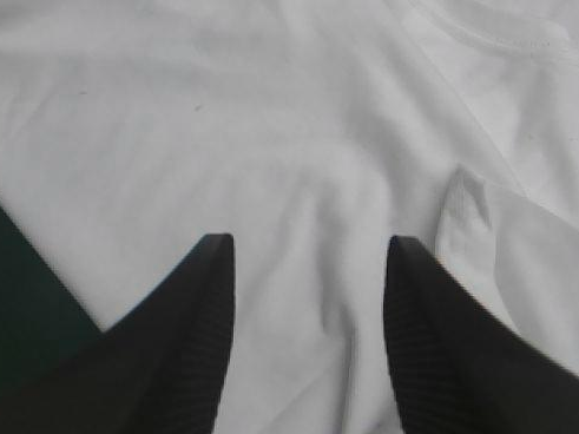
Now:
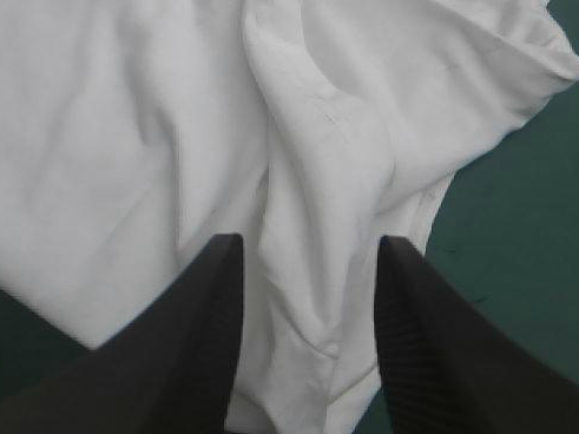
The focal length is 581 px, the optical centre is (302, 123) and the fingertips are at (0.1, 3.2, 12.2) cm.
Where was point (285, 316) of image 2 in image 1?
out of view
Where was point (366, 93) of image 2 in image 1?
[550, 346]
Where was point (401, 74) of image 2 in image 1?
out of view
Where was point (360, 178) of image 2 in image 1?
out of view
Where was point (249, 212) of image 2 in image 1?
out of view
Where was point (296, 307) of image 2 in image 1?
out of view
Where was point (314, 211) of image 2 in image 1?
out of view
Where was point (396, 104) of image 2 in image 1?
out of view
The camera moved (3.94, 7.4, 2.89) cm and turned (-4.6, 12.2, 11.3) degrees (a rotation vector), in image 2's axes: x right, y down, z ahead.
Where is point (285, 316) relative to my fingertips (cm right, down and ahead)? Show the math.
Match in image 1: out of view, so can't triangulate
Estimated depth ~ 20.6 cm
Right of the camera = (x - centre x) * depth / focal length = (285 - 302) * 20.6 / 581 = -0.6 cm
Down from the camera = (y - centre y) * depth / focal length = (316 - 123) * 20.6 / 581 = 6.8 cm
Offset = (right, down, depth) - fingertips = (-0.6, 6.8, 20.6) - (0.1, 3.2, 12.2) = (-0.7, 3.6, 8.4) cm
Would closing now pinch that exact spot? no
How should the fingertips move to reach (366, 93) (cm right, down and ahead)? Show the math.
Match in image 1: (550, 346)
Lens distortion: small
Without the rotation = (550, 346) rotated by (4.6, -12.2, -11.3) degrees = (441, 245)
Shift in y = 245 - 93 = 152 px
Pixels from centre = 245 - 123 = 122 px
Depth = (focal length * move down - pixels from centre * move ahead) / shift = (581 * 7.4 - 122 * 2.89) / 152 = (4299.4 - 352.58) / 152 = 3946.82 / 152 = 26.0 cm
Right of the camera = (x - centre x) * depth / focal length = (366 - 302) * 26.0 / 581 = 2.9 cm
Down from the camera = (y - centre y) * depth / focal length = (93 - 123) * 26.0 / 581 = -1.3 cm
Offset = (right, down, depth) - fingertips = (2.9, -1.3, 26.0) - (0.1, 3.2, 12.2) = (2.8, -4.5, 13.8) cm
Would closing now pinch that exact spot? no
